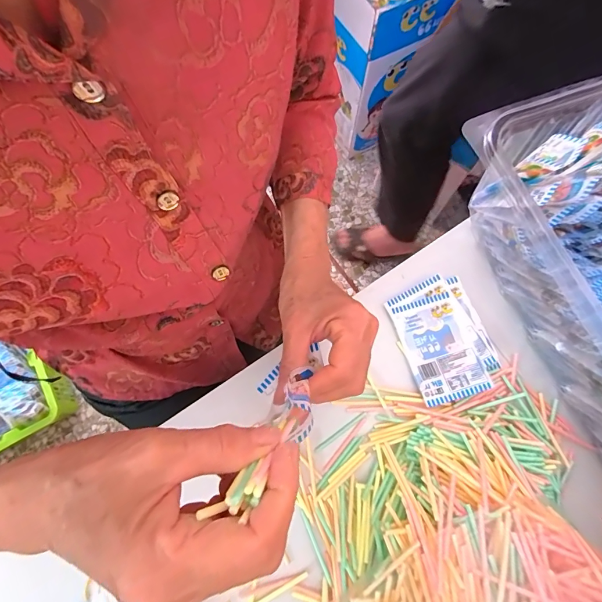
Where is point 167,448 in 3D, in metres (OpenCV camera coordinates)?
(-0.059, 0.065, 0.162)

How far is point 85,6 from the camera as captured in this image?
0.152m

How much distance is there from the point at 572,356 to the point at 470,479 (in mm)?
145

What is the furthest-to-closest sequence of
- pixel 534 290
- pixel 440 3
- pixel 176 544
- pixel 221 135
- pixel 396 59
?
pixel 396 59 → pixel 440 3 → pixel 534 290 → pixel 221 135 → pixel 176 544

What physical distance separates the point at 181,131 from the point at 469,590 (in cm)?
36.8

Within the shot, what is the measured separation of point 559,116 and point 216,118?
0.298 meters

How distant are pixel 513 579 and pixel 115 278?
0.348 m

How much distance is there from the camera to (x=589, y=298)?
26.7 cm

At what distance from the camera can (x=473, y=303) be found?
0.396 metres

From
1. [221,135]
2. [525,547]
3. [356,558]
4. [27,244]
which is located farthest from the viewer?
[356,558]

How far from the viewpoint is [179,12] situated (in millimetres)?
181

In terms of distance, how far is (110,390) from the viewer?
44.1cm

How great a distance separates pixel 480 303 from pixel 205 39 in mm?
350

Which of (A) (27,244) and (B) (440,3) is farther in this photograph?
(B) (440,3)

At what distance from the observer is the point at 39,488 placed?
6.10 inches

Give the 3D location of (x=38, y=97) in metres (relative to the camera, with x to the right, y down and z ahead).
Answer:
(-0.122, -0.095, 0.164)

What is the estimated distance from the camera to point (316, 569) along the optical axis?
0.325 m

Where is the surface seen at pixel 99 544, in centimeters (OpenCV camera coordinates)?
(-7.8, 9.3, 14.1)

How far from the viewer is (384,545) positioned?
0.304m

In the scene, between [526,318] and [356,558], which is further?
[526,318]

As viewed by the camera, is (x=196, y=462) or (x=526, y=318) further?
(x=526, y=318)

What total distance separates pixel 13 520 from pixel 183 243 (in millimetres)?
179

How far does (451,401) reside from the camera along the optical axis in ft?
1.182
